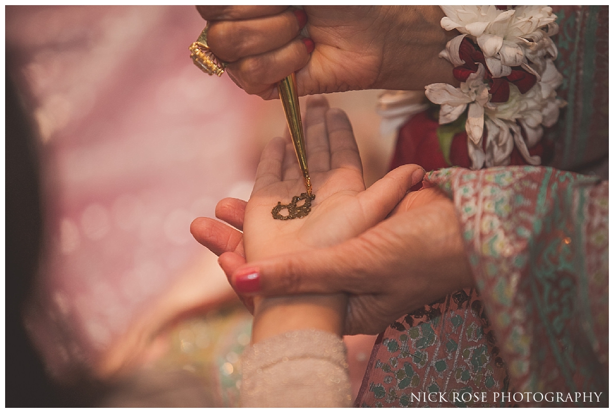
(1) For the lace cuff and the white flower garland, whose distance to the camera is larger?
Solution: white flower garland
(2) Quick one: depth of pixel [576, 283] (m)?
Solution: 0.337
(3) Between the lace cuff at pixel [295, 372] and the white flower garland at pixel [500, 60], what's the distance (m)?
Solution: 0.283
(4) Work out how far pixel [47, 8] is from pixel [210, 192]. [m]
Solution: 0.234
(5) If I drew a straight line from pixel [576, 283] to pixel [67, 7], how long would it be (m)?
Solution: 0.500
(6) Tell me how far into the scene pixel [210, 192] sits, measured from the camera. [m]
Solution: 0.513
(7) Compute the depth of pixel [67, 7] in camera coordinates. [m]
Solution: 0.547
